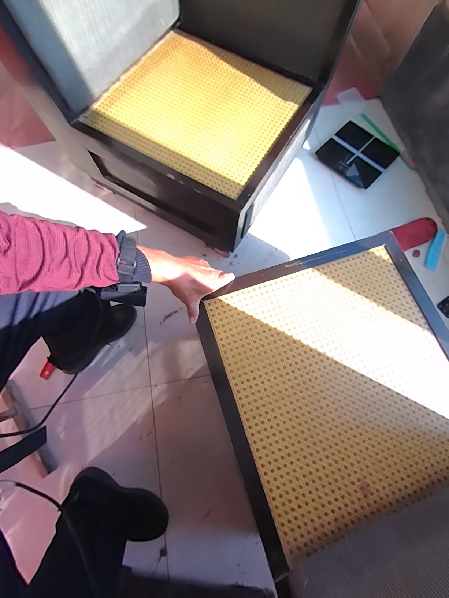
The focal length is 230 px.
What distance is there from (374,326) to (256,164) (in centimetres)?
47.4

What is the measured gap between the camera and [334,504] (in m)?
0.403

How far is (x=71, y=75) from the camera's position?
0.552 m

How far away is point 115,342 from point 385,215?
1.090m

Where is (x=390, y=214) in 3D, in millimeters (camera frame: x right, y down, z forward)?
(640, -327, 904)

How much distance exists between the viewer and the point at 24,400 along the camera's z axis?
2.266 ft

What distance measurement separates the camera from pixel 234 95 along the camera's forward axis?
0.658 metres

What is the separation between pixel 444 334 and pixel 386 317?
0.126m

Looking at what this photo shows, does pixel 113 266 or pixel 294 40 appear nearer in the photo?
pixel 113 266

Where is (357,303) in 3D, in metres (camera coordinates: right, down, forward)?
(0.287, 0.010, 0.503)

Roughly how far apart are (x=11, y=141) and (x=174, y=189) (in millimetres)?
847

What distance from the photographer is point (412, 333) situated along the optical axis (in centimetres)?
48.3

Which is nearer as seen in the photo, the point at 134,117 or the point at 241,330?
the point at 241,330

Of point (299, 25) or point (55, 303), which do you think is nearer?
point (55, 303)

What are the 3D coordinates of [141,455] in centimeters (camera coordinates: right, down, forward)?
(-23.9, 45.2, 67.4)

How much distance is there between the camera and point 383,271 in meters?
0.524

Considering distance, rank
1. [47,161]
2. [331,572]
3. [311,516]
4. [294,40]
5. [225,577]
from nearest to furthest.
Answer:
[331,572] < [311,516] < [225,577] < [294,40] < [47,161]

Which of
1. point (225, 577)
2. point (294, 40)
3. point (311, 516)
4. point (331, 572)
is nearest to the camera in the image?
point (331, 572)

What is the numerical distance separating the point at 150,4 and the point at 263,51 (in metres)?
0.370

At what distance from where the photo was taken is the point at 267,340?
1.568 ft

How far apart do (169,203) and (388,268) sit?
615 mm

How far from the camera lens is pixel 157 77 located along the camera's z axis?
2.196 feet

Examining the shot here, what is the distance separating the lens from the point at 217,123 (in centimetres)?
63.0
